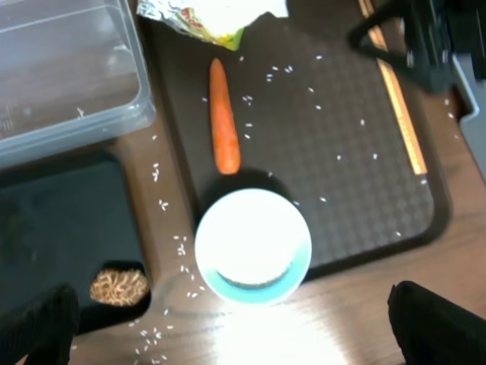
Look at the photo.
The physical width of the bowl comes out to 11.9 cm.
